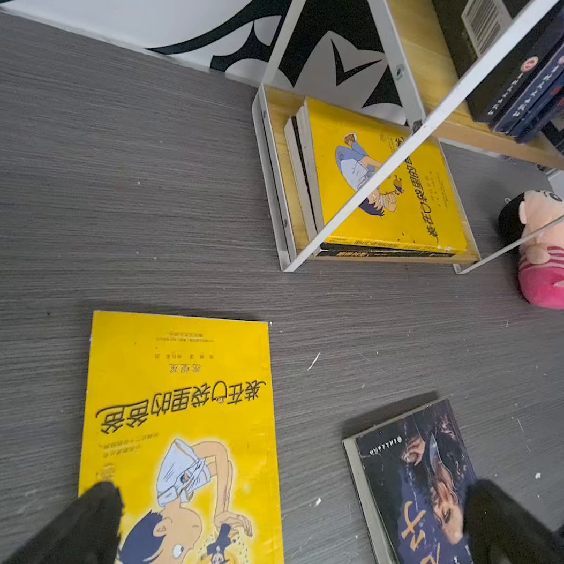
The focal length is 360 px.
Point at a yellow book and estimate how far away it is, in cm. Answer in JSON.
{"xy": [178, 409], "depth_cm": 27.8}
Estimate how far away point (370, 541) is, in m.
0.326
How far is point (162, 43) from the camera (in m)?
0.426
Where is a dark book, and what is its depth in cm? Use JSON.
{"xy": [475, 16], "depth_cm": 22.1}
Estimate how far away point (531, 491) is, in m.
0.438
